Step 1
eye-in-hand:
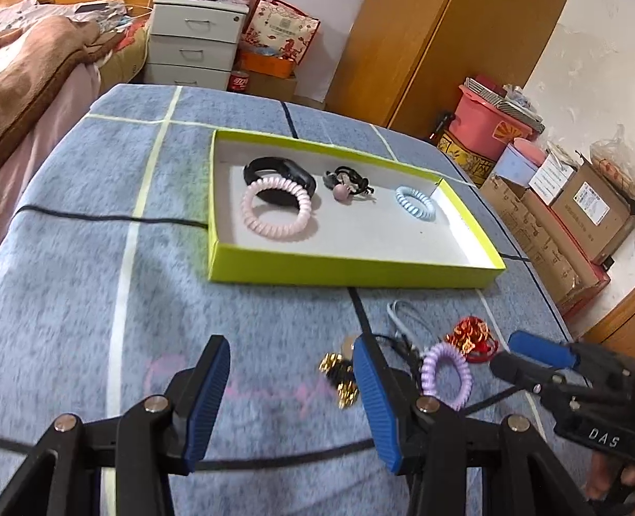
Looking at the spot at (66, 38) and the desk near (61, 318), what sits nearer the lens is the desk near (61, 318).
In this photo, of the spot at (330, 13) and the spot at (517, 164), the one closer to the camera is the spot at (517, 164).
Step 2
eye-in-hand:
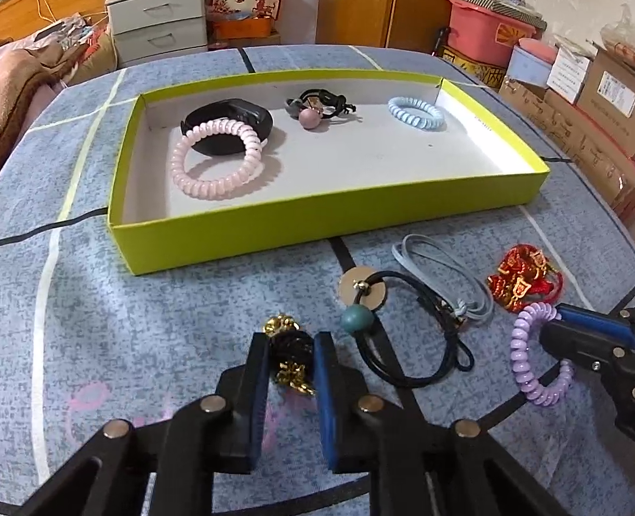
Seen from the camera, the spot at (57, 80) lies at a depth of 57.1 centimeters.
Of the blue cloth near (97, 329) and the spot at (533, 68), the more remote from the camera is the spot at (533, 68).
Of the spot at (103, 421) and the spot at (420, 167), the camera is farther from the spot at (420, 167).
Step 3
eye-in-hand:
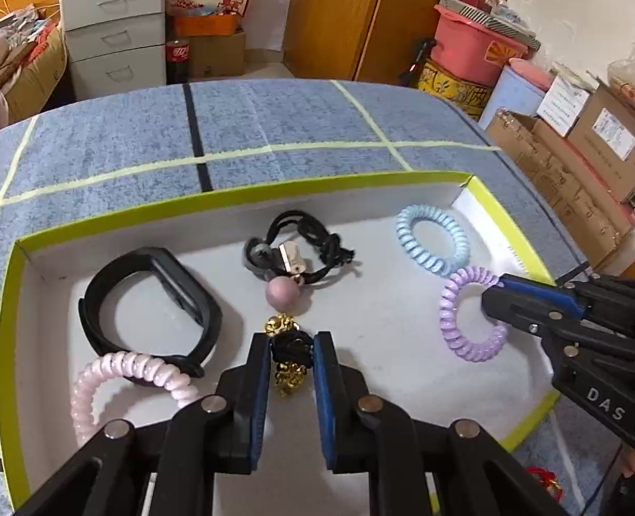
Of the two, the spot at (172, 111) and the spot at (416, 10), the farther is the spot at (416, 10).
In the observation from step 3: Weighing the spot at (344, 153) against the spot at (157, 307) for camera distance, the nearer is the spot at (157, 307).
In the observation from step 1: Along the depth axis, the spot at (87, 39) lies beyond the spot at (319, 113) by 25.3 centimeters.
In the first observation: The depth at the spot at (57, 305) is 13.6 centimeters.
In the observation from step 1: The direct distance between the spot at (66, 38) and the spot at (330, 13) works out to 143.8 centimeters.
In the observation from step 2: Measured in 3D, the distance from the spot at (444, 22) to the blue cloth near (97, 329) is 129.7 centimeters.
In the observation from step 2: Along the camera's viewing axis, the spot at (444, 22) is 86.4 centimeters out.
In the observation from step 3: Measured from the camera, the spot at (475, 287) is 18.3 centimeters away.
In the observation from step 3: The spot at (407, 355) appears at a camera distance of 14.6 centimeters.
